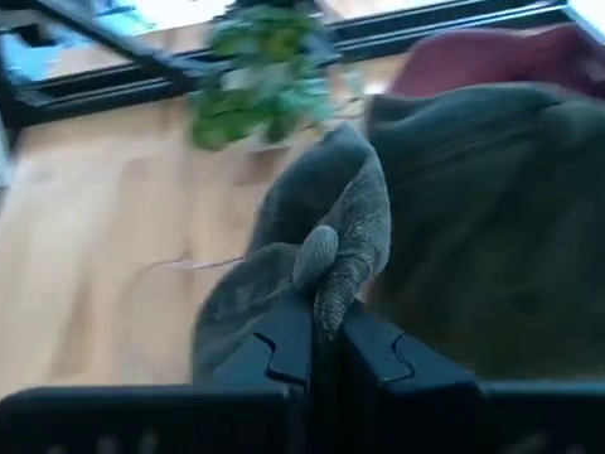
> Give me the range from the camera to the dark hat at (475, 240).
about 20.0 cm
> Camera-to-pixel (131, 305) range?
about 36.3 cm
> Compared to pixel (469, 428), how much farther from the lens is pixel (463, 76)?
about 43.5 cm
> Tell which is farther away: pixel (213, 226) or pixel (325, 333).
pixel (213, 226)
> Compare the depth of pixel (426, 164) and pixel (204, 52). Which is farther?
pixel (204, 52)
